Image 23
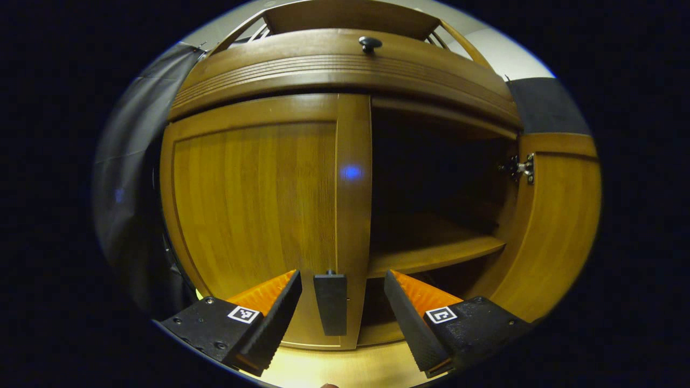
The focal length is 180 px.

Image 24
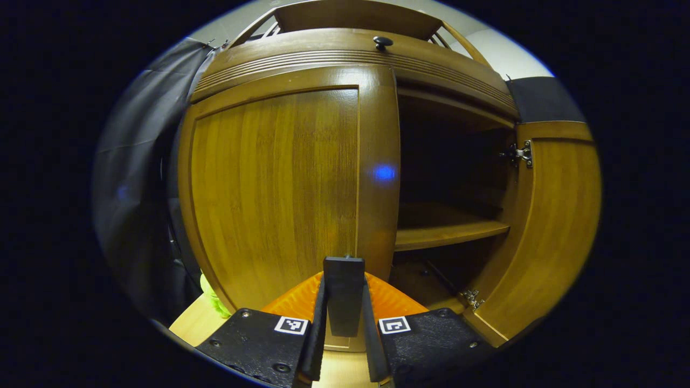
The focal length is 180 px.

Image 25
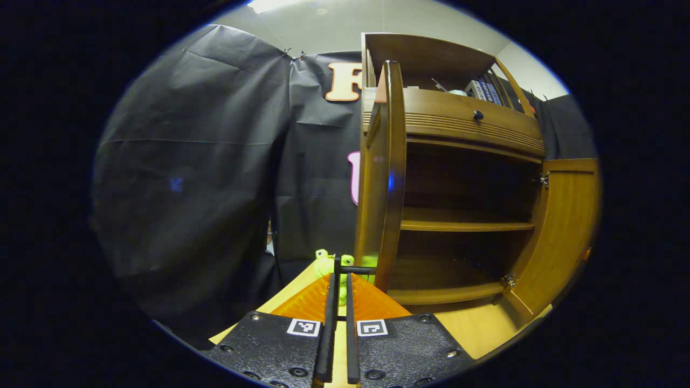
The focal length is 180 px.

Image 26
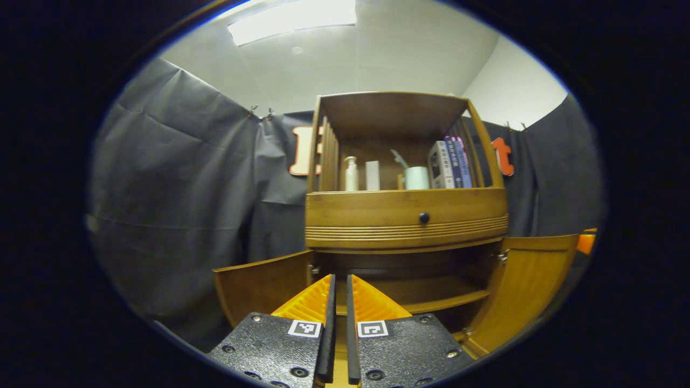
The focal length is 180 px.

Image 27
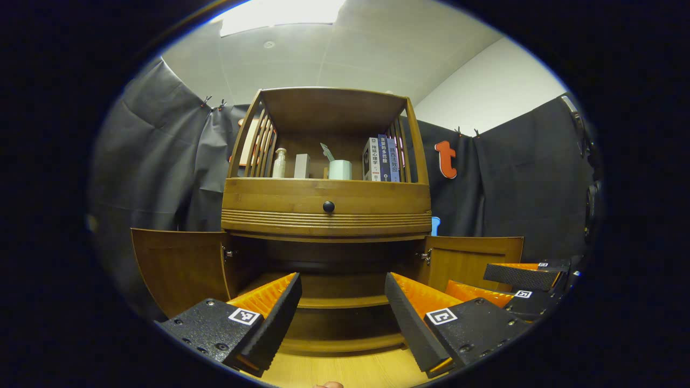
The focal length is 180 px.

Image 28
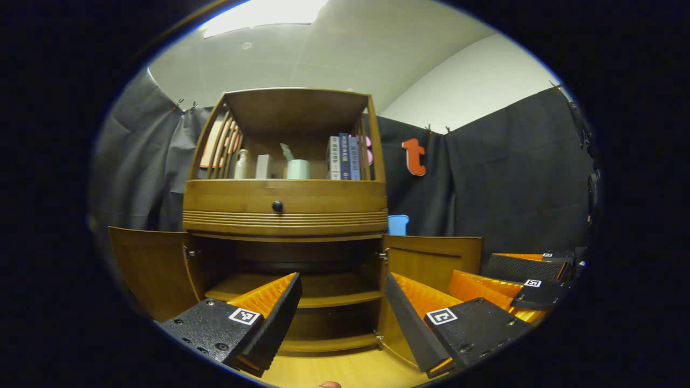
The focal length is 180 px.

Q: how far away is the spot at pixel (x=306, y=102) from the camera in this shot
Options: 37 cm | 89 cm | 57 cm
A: 57 cm
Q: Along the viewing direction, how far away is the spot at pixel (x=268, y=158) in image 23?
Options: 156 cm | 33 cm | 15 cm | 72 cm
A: 15 cm
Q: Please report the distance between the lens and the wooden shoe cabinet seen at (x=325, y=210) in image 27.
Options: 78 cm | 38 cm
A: 38 cm
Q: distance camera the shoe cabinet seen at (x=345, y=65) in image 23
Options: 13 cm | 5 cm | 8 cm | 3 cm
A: 13 cm
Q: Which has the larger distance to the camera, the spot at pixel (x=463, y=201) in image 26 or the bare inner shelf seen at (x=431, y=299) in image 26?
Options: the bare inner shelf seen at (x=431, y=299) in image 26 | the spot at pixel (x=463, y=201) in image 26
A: the bare inner shelf seen at (x=431, y=299) in image 26
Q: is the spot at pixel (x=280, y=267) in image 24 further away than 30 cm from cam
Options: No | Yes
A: No
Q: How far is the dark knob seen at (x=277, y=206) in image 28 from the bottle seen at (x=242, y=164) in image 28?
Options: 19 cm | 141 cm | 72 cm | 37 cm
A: 37 cm
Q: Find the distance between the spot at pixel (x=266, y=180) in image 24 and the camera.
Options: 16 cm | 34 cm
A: 16 cm
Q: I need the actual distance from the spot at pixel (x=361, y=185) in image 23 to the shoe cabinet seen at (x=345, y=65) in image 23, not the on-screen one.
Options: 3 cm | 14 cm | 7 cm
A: 14 cm
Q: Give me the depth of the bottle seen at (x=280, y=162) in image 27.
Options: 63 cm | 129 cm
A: 63 cm
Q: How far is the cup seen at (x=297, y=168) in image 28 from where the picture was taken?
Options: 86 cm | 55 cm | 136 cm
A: 55 cm
